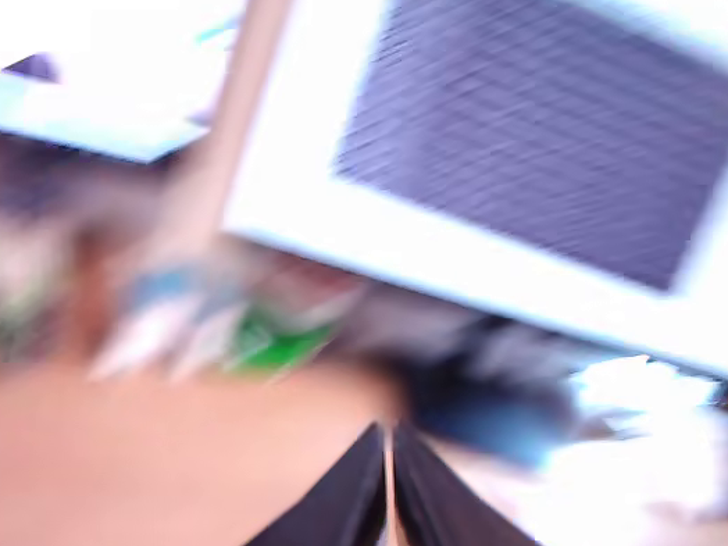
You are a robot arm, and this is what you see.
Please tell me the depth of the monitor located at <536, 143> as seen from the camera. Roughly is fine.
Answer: 50 cm
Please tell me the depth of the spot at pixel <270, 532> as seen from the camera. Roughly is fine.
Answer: 9 cm
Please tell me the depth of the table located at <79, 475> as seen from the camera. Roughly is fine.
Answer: 34 cm
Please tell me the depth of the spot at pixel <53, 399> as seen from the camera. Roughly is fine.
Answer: 39 cm
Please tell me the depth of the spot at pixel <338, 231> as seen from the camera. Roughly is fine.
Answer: 50 cm
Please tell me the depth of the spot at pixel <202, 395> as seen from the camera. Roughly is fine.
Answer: 45 cm
